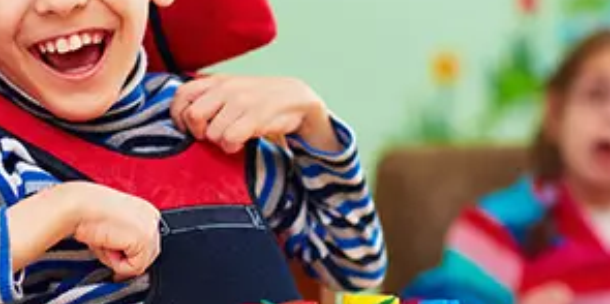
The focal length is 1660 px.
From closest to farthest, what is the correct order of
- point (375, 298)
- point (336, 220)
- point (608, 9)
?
1. point (375, 298)
2. point (336, 220)
3. point (608, 9)

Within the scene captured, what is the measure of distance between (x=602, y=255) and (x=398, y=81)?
1.81 feet

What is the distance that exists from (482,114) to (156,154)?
73.8 inches

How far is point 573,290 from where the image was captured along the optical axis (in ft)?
8.30

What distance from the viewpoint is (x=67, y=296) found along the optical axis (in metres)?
1.16

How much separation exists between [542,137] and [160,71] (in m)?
1.46

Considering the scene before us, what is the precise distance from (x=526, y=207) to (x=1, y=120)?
1469 millimetres

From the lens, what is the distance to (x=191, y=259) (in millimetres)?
1191

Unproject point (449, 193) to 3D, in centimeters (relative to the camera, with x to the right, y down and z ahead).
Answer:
(22, 6, 258)

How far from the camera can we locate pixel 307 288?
1.47 meters

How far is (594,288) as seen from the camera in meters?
2.53

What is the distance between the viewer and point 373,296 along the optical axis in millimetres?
1065

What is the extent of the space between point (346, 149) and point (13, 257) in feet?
1.18

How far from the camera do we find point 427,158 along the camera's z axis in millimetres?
2564

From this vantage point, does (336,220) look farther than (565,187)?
No

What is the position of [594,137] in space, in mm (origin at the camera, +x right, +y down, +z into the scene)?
(469, -24, 2706)

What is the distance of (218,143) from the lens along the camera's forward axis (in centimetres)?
129

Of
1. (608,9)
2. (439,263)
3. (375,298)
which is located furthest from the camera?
(608,9)

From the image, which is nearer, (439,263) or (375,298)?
(375,298)

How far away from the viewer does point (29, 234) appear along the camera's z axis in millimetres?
1069

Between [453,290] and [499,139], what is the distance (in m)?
0.70

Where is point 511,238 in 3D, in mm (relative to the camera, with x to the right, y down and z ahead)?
(314, 132, 2537)
